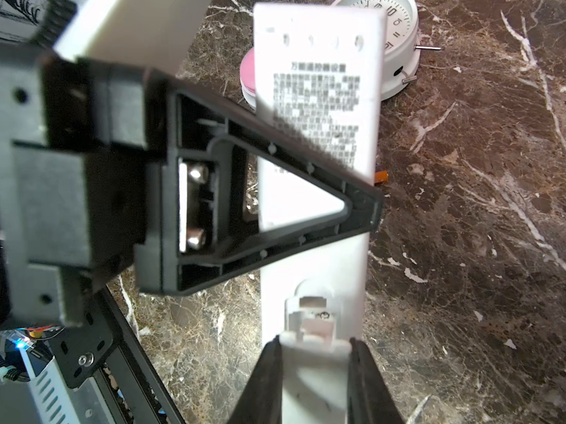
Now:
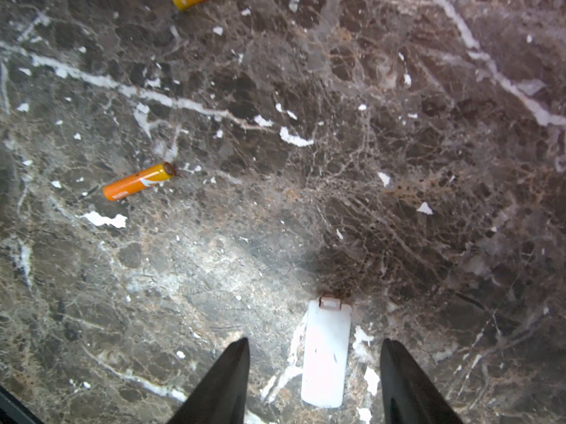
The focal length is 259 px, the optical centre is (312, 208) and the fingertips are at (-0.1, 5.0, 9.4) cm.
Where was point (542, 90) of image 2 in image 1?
out of view
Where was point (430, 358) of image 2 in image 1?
out of view
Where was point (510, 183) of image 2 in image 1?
out of view
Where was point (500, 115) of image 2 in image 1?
[563, 287]
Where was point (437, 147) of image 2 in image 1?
[517, 300]
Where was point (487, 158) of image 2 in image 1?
[556, 315]
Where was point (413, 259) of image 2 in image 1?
[502, 382]
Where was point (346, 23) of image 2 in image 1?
[452, 212]
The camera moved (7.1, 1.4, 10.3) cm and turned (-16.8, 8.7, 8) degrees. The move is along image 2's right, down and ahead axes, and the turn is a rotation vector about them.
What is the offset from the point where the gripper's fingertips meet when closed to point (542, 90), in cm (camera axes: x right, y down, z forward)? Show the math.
Same point in image 1: out of view, so can't triangulate
Depth by eye ≈ 14.1 cm
Right of the camera ≈ 12.6 cm
Down from the camera ≈ -6.0 cm
Offset = (right, down, depth) − fingertips = (12.6, -6.0, 14.1) − (-0.1, 5.0, 9.4) = (12.7, -11.0, 4.7) cm
Would the fingertips close on that exact spot? no
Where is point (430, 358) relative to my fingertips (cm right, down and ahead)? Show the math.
Same point in image 1: out of view, so can't triangulate
Depth by eye ≈ 14.9 cm
Right of the camera ≈ 6.8 cm
Down from the camera ≈ 8.1 cm
Offset = (right, down, depth) − fingertips = (6.8, 8.1, 14.9) − (-0.1, 5.0, 9.4) = (6.9, 3.1, 5.5) cm
Would the fingertips close on that exact spot? no
